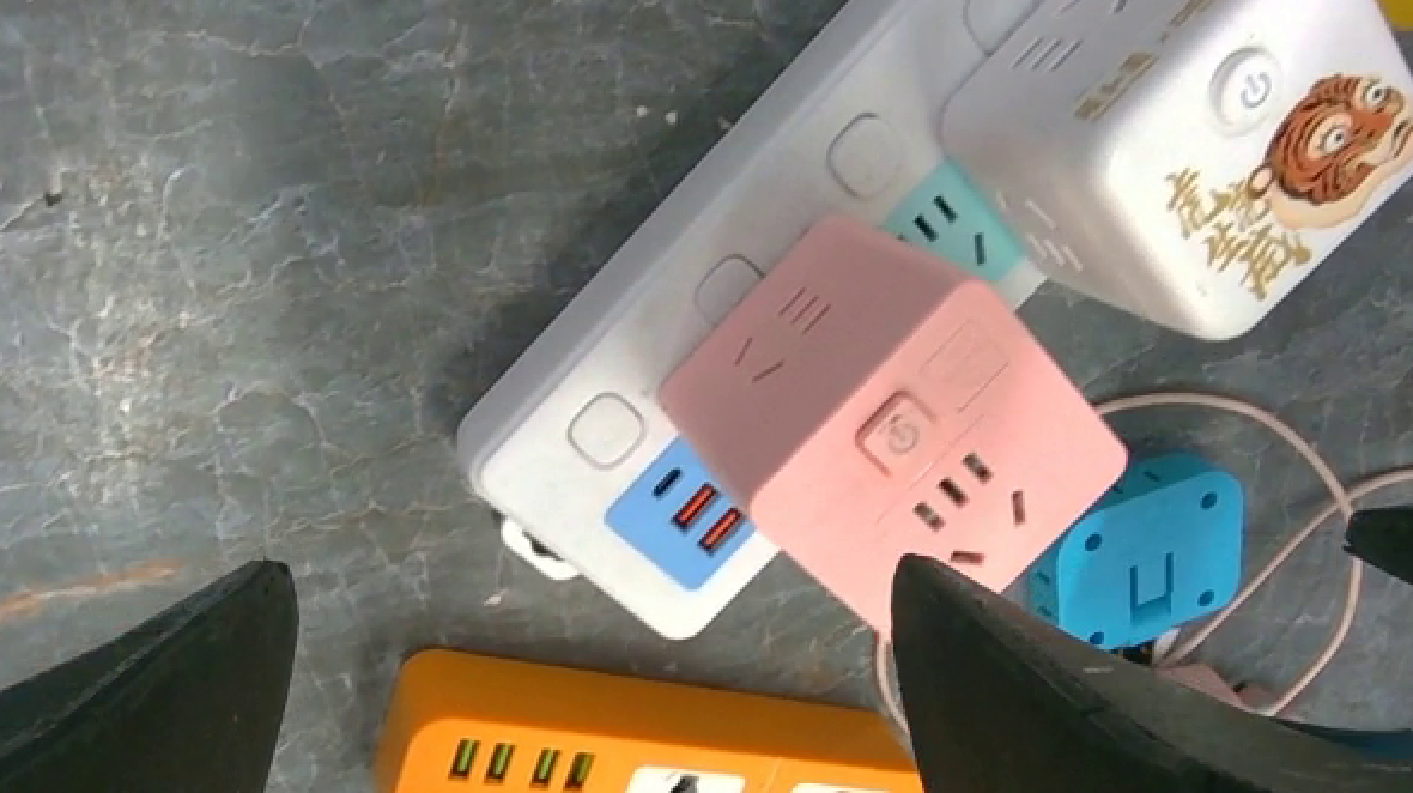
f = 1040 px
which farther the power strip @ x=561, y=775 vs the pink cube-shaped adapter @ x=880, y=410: the power strip
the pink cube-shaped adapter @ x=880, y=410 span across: 3.1 inches
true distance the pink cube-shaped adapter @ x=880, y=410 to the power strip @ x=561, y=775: 5.5 inches
